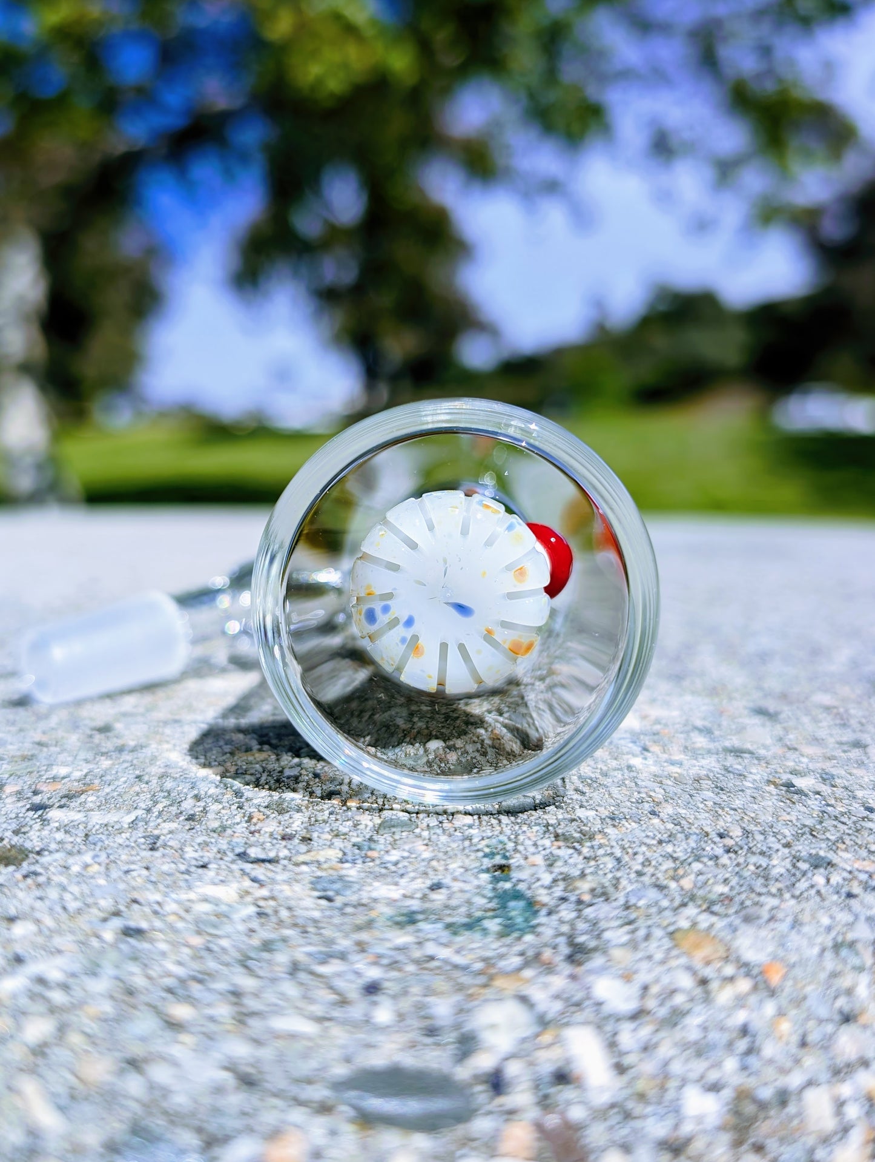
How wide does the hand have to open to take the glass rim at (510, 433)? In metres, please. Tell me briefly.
About 0.050 m across.
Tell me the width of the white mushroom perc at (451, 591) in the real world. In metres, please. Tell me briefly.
Approximately 0.025 m.
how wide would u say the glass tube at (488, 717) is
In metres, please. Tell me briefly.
It's about 0.053 m across.
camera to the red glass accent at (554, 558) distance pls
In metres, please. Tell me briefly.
The depth is 0.197 m.
